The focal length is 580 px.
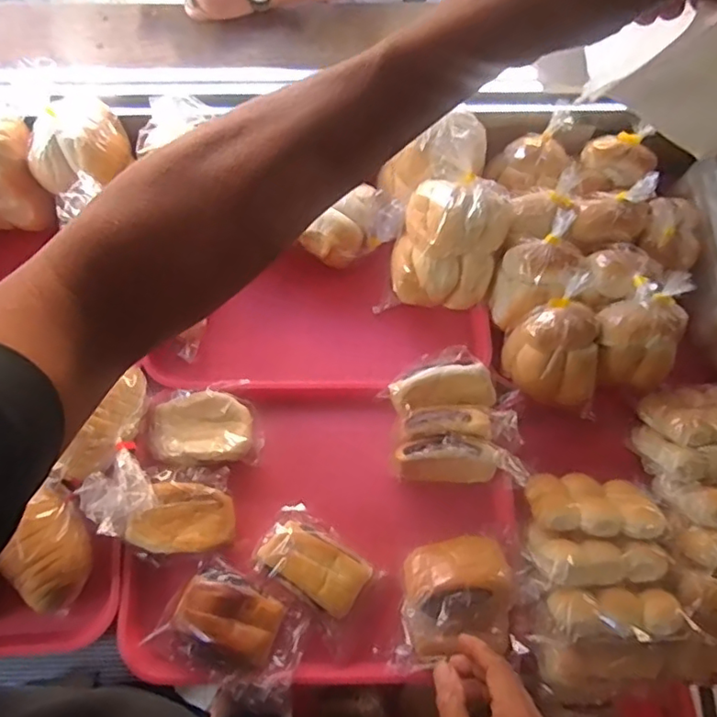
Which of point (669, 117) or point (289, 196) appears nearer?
point (289, 196)

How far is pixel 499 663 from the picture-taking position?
0.440 m

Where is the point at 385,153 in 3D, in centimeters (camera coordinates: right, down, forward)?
(1.2, -9.9, 28.0)

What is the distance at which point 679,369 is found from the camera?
760mm

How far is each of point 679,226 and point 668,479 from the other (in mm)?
292

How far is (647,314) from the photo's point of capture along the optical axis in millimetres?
630

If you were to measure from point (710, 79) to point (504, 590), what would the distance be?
1.504ft

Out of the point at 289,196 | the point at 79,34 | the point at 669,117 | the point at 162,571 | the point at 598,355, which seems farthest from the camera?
the point at 79,34

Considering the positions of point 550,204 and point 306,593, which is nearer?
point 306,593

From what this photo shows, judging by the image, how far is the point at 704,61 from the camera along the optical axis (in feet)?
1.141

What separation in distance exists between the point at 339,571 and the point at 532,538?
0.205 metres

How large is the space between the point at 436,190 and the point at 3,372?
0.512 m

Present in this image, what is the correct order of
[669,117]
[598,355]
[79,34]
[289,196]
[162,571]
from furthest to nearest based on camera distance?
[79,34], [598,355], [162,571], [669,117], [289,196]

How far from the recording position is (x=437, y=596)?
56.9 cm

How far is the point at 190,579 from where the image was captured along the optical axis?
1.946ft

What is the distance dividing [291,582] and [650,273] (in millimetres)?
511

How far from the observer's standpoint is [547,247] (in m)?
0.644

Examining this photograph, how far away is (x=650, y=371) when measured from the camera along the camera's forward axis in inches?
26.67

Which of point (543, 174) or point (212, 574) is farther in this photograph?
point (543, 174)

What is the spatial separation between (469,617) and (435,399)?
218 mm

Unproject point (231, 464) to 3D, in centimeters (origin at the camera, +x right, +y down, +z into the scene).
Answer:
(-14.6, 12.2, 65.2)

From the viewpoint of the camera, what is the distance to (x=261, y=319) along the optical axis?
0.703 m

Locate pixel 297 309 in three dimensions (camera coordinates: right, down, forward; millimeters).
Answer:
(-77, -60, 712)
